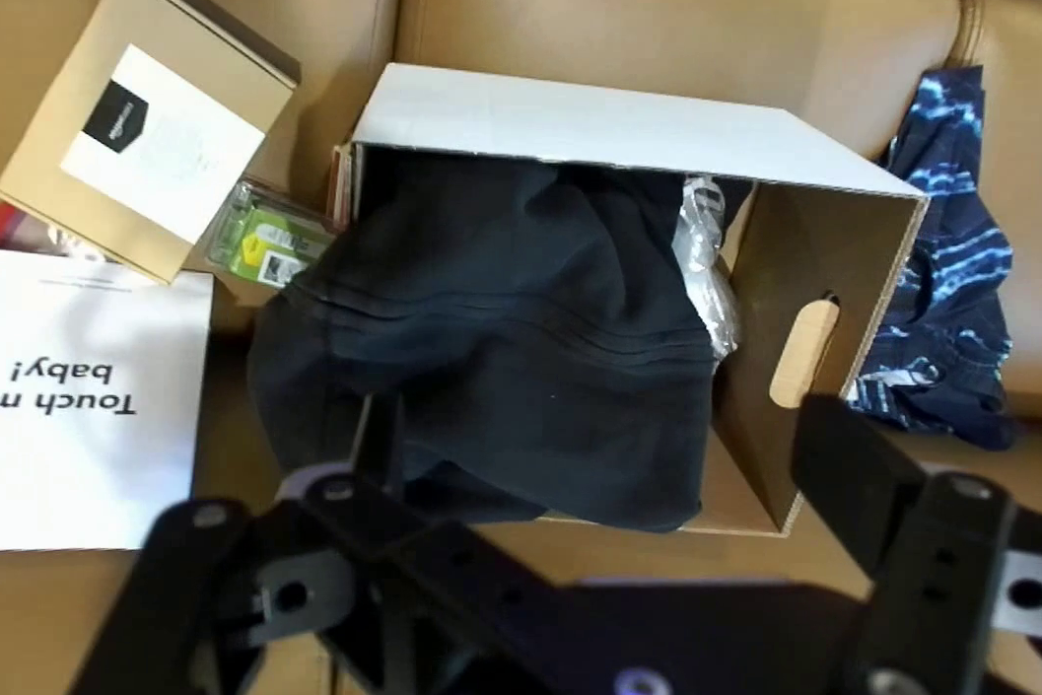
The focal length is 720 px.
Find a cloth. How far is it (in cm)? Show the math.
Position in the image: (512, 360)
Endpoints: (256, 323), (710, 357)
Size in the image = sqrt((710 - 256)^2 + (357 - 323)^2) = 455 px
Real size ≈ 35.8 cm
Depth = focal length * real size / size in the image = 720 * 35.8 / 455 = 56.7 cm
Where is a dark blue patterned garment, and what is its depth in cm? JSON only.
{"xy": [945, 261], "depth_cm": 83.9}
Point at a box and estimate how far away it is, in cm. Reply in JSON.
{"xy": [620, 118], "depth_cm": 60.7}
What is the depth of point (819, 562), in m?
0.696
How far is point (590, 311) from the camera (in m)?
0.550
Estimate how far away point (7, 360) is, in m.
0.636
